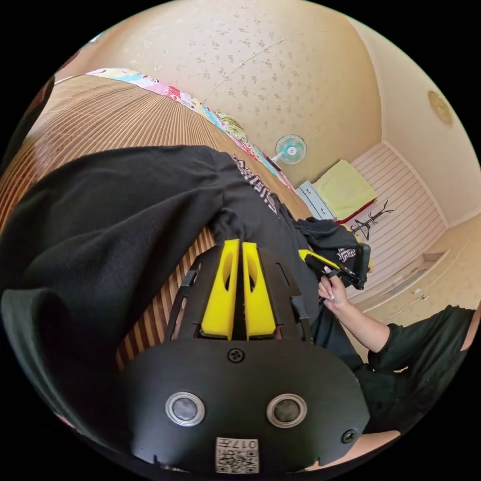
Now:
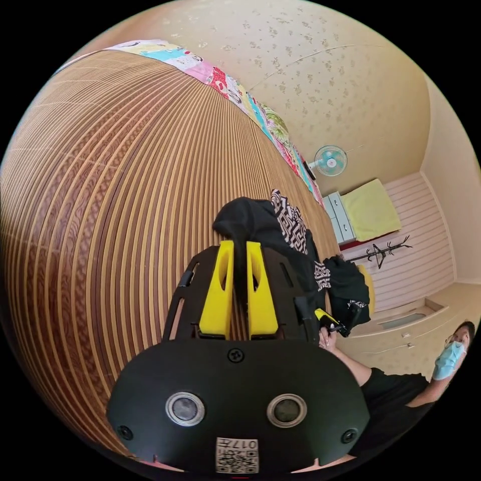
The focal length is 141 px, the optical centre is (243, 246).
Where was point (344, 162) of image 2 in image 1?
[304, 147]
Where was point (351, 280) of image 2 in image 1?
[332, 230]
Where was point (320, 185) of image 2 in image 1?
[287, 175]
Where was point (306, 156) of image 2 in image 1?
[268, 152]
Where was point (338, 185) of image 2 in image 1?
[307, 174]
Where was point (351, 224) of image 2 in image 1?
[328, 206]
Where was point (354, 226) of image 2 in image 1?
[332, 207]
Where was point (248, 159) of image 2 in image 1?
[193, 130]
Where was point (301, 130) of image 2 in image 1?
[257, 128]
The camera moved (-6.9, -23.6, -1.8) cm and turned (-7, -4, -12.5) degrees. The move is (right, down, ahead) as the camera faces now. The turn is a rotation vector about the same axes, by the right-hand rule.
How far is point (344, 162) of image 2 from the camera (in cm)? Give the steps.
Same point in image 1: (304, 147)
Lens distortion: too large to triangulate
Depth by eye: about 128.4 cm
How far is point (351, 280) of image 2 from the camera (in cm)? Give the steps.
Same point in image 1: (332, 230)
Lens distortion: too large to triangulate
Depth by eye: about 60.1 cm
